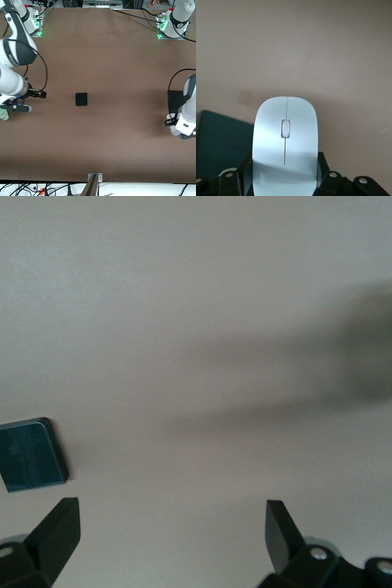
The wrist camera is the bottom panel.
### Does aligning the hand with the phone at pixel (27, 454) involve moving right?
no

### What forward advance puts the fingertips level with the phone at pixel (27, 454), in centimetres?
20.5

